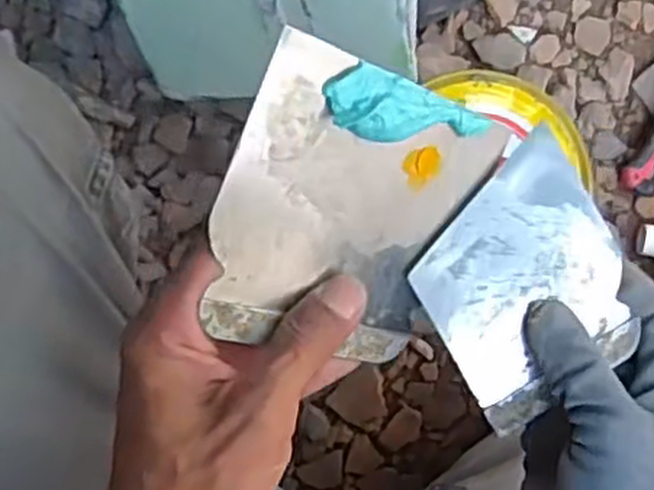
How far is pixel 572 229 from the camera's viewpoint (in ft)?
1.205

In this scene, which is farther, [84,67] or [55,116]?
[84,67]

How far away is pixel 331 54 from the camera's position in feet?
1.051

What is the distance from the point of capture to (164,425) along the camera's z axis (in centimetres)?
32.0

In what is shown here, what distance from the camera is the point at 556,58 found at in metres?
0.707

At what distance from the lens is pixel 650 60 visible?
0.707 meters

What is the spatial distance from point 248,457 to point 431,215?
12.8 centimetres

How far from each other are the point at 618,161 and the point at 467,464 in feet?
1.036

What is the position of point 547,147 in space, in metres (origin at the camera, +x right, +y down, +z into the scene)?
(0.101, -0.045, 0.373)

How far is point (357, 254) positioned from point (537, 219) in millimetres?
83

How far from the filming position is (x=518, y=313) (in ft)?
1.208

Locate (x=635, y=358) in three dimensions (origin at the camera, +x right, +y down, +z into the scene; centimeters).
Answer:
(14.0, 5.2, 36.1)

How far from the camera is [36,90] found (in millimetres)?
473

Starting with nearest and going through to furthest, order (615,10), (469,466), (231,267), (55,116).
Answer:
(231,267) → (55,116) → (469,466) → (615,10)

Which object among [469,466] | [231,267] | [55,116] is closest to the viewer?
[231,267]

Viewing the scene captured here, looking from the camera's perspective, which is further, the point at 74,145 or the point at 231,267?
the point at 74,145

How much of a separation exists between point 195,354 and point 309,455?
1.262 ft

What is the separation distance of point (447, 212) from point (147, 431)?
151 millimetres

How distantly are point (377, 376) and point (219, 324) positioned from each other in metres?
0.375

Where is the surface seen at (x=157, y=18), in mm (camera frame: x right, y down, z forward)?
(-93, -130, 517)

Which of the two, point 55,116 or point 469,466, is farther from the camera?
point 469,466

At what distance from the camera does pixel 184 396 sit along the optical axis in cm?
32.6

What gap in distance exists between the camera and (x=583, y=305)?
36.6 cm
